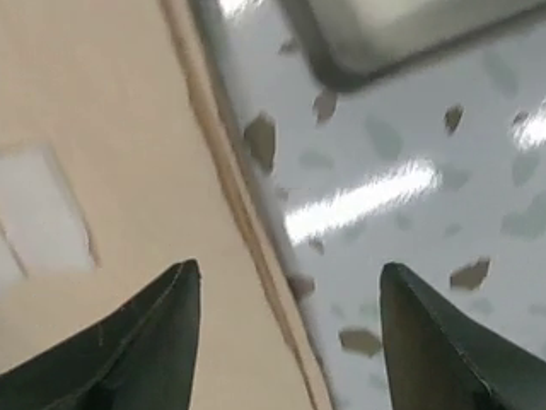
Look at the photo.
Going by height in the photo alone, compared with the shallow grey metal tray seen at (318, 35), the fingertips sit lower.
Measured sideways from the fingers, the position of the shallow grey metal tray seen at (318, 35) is 9 mm to the right.
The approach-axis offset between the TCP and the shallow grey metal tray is 117 mm.
